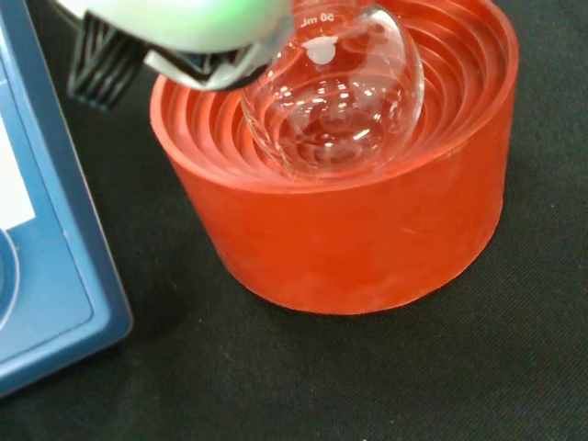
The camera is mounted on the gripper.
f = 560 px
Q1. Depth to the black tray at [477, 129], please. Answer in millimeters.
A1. I don't see the black tray anywhere in the frame.

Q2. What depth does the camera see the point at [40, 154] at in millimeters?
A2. Roughly 151mm.

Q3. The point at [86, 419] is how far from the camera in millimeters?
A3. I'd estimate 149mm.

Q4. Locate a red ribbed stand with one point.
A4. [367, 220]

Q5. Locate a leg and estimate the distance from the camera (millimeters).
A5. I don't see any leg in this image.

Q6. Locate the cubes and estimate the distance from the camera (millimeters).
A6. I'd need a view that shows the cubes, and this one doesn't.

